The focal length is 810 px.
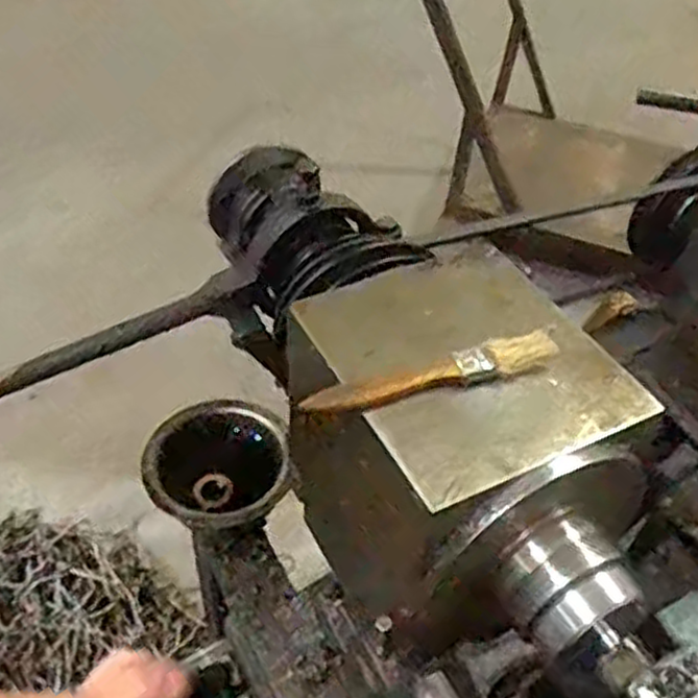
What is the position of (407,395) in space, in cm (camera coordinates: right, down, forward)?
(3.2, 2.6, 44.8)

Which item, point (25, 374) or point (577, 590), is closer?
point (577, 590)

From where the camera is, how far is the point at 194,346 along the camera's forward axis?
1.729 m

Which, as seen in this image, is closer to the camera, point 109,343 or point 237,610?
point 109,343

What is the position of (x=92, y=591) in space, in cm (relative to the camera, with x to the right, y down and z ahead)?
(-41.7, 39.3, 132.8)

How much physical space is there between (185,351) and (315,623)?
1.114 metres

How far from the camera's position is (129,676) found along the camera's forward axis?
0.594 meters

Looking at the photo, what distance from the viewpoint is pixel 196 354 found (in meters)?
1.724

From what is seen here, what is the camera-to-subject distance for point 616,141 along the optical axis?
251.5cm

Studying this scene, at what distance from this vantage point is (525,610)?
1.423 feet

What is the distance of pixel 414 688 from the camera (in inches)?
20.49

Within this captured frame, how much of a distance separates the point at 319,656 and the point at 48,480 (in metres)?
1.214

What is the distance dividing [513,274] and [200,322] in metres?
1.245

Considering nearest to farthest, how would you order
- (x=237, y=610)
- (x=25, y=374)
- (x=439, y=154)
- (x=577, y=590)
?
(x=577, y=590) < (x=25, y=374) < (x=237, y=610) < (x=439, y=154)

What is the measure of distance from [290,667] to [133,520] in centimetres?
98.9

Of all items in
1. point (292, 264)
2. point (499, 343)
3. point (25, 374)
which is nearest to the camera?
point (499, 343)

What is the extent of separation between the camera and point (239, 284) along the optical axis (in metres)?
0.631

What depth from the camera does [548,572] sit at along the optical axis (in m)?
0.432

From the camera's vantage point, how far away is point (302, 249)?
25.06 inches

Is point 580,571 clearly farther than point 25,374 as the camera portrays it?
No

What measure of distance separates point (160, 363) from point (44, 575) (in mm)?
527

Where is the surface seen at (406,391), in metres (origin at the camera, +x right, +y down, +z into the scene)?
(0.032, 0.024, 0.449)

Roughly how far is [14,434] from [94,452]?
0.563ft
